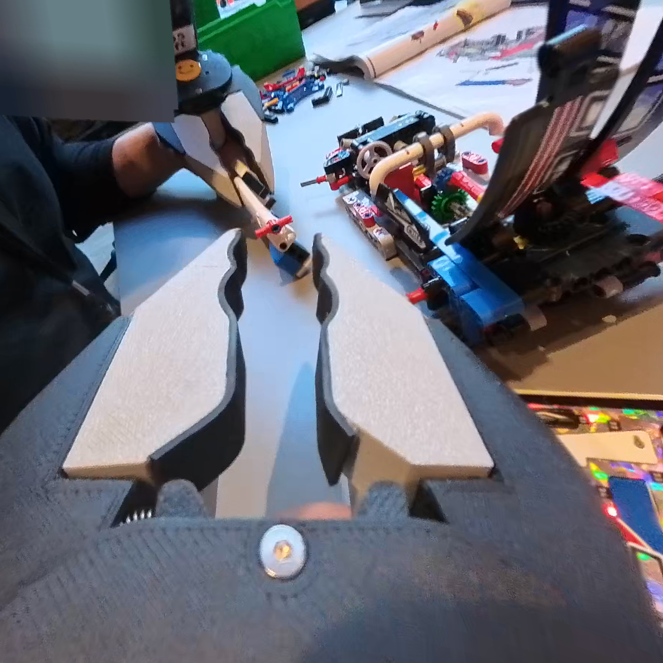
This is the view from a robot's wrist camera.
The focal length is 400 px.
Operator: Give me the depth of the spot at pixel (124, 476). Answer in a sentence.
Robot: Looking through the camera, the spot at pixel (124, 476) is about 6.2 cm away.
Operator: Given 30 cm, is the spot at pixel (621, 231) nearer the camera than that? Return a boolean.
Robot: True
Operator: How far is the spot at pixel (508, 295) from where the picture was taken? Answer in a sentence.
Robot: The range from the camera to the spot at pixel (508, 295) is 15.4 cm.
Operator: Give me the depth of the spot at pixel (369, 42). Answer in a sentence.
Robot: The range from the camera to the spot at pixel (369, 42) is 52.5 cm.
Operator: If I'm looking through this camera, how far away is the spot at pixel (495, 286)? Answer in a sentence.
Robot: Seen from the camera, the spot at pixel (495, 286) lies at a depth of 15.8 cm.
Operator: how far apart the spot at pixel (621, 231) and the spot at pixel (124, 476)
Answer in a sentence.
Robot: Taking depth into account, the spot at pixel (621, 231) and the spot at pixel (124, 476) are 17.8 cm apart.
